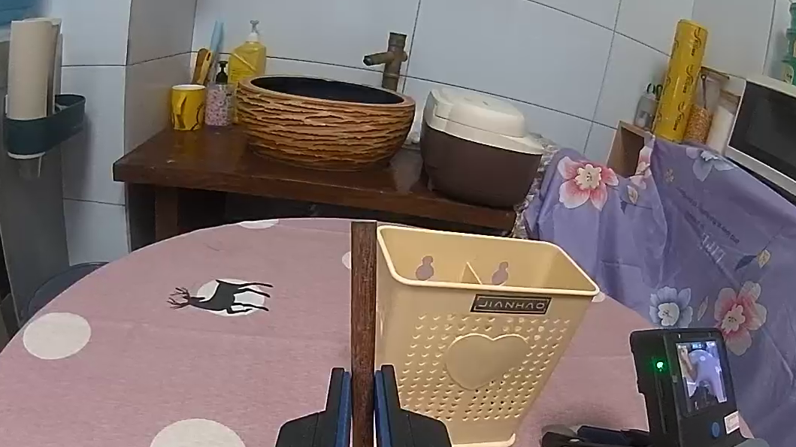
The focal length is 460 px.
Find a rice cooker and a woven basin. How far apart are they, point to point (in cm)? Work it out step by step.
Rice cooker: at (474, 149), depth ~ 77.9 cm
Woven basin: at (325, 119), depth ~ 80.0 cm
Difference across the image ~ 27.1 cm
Depth difference = 80.0 - 77.9 = 2.1 cm
Total distance = sqrt(difference across the image**2 + depth difference**2) = sqrt(27.1**2 + 2.1**2) = 27.2 cm
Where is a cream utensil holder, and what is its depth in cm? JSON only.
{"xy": [482, 345], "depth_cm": 27.6}
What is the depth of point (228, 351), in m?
0.39
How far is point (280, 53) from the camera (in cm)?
112.4
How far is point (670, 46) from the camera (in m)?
1.11
